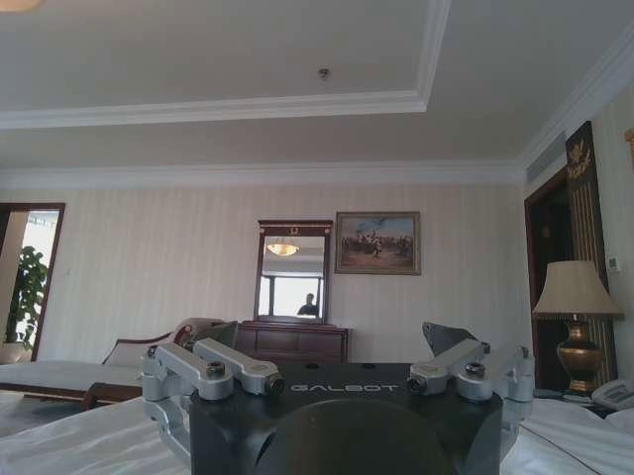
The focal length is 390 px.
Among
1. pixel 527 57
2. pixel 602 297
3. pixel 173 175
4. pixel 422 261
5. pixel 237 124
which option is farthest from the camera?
pixel 173 175

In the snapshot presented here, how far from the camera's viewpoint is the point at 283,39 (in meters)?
2.37

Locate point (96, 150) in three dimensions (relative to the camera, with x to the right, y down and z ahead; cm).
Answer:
(-213.0, -88.5, 379.8)

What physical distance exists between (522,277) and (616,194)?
1.39m

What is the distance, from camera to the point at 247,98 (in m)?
3.02

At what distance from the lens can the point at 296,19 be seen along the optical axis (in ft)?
7.23

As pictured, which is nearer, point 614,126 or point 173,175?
point 614,126

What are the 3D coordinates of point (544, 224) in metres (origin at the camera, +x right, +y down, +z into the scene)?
(2.005, -0.142, 3.336)

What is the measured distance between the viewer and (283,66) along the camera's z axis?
262.4 centimetres

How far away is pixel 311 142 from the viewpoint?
11.332 ft

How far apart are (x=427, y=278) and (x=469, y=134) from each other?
51.40 inches

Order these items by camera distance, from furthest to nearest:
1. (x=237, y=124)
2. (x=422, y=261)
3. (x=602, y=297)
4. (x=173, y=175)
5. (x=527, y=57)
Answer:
(x=173, y=175)
(x=422, y=261)
(x=237, y=124)
(x=527, y=57)
(x=602, y=297)

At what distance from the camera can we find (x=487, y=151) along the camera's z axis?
350.5cm

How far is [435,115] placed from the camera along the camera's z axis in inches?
116.35

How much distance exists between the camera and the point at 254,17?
7.211 ft

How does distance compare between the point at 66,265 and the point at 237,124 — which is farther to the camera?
the point at 66,265

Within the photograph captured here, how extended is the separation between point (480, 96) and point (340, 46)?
1.06 metres

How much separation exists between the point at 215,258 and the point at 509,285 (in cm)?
277.6

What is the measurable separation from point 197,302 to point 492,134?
3.10 meters

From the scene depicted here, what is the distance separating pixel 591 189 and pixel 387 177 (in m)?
1.77

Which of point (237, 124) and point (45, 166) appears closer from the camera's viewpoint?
point (237, 124)

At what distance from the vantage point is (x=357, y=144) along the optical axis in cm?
346.8

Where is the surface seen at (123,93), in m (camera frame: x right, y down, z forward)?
(-1.478, -1.150, 3.006)
